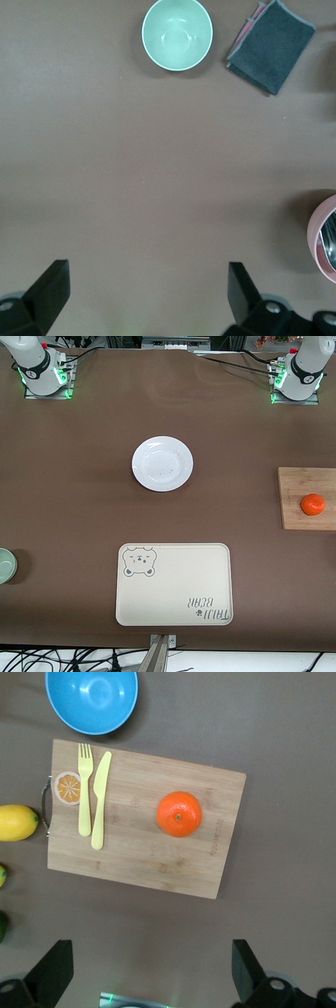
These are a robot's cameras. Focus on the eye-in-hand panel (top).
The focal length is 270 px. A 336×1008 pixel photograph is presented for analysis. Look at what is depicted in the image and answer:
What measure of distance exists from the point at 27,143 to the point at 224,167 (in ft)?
1.34

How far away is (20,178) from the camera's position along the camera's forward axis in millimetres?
566

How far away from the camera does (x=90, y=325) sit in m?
0.64

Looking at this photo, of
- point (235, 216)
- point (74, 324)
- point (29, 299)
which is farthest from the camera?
point (74, 324)

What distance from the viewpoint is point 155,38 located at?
19.31 inches

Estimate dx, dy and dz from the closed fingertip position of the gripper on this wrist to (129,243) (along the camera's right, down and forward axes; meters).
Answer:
(-0.076, 0.106, 0.435)

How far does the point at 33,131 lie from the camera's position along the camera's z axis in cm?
54.5

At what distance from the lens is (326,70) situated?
20.55 inches

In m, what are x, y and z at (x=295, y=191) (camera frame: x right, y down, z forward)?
(0.271, 0.050, 0.574)

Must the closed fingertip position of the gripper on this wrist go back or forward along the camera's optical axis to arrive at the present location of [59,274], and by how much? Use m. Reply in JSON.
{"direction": "back", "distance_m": 0.027}

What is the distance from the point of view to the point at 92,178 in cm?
56.7

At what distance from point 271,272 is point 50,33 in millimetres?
682

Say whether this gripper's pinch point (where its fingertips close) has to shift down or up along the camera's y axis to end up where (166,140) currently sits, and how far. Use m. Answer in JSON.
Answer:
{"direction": "up", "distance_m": 0.116}

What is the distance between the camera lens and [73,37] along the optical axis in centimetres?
50.8

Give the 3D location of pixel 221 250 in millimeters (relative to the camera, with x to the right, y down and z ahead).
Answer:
(118, 185, 603)

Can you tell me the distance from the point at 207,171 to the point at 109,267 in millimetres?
309

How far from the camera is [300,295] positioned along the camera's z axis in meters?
0.63

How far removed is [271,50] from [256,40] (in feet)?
0.11

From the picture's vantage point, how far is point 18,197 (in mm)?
575

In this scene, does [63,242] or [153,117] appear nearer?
[153,117]

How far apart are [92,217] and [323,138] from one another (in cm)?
51.0

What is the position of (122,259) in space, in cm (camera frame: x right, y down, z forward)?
(-10.3, 20.5, 60.7)

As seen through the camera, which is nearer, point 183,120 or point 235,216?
point 183,120

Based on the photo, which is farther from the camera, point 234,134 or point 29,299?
point 234,134

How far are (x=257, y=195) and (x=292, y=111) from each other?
18.3 cm

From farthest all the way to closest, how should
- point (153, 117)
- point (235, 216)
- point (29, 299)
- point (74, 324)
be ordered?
point (74, 324)
point (235, 216)
point (153, 117)
point (29, 299)

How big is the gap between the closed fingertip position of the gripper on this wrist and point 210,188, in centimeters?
42.1
